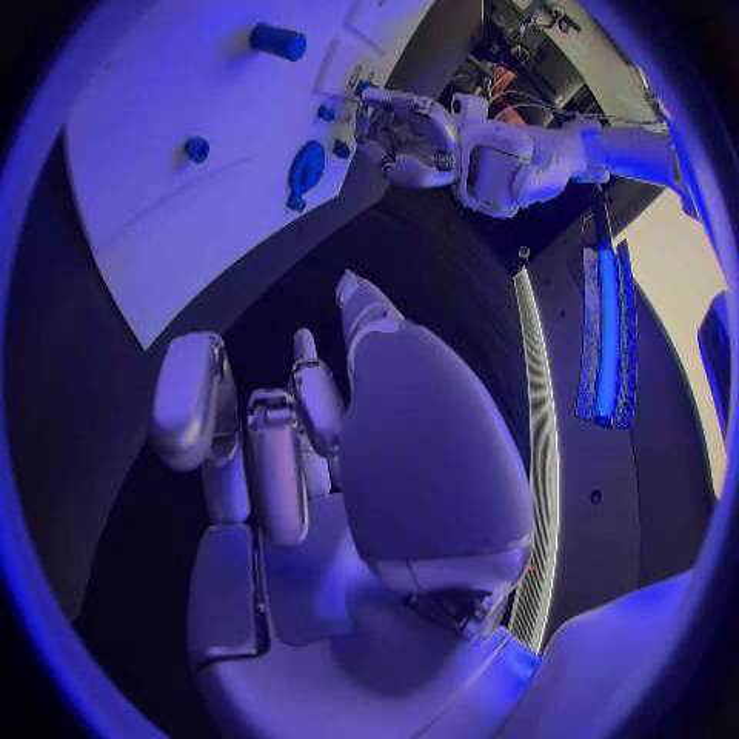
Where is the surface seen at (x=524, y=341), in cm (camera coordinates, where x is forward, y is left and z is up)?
(171.4, -161.1, 22.9)

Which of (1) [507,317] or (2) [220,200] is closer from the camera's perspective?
(2) [220,200]

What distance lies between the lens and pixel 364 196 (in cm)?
52.3

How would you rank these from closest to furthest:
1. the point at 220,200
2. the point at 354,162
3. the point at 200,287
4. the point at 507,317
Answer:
the point at 220,200
the point at 200,287
the point at 354,162
the point at 507,317

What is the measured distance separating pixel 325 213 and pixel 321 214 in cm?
2.1

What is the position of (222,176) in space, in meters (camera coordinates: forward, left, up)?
(0.125, 0.119, 0.132)

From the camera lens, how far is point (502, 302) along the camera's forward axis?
1714mm

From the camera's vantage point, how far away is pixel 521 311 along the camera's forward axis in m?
1.889

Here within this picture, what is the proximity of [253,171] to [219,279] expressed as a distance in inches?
4.65

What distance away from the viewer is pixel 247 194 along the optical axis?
6.58 inches

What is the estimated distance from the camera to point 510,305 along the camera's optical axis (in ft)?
5.939

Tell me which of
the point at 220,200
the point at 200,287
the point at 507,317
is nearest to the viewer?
the point at 220,200

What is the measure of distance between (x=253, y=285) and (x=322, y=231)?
0.213 metres

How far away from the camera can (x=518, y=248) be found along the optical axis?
203.6 centimetres

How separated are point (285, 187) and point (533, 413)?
1.914m

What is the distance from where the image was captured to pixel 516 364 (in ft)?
4.894

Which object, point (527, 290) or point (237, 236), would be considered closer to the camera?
point (237, 236)

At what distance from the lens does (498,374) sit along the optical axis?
4.207 feet

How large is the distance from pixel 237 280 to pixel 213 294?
0.047 meters

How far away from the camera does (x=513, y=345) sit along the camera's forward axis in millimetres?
1561

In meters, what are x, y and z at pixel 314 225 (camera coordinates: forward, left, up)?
(0.383, 0.097, 0.236)

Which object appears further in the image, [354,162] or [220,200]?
[354,162]

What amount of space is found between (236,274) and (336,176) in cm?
21.9
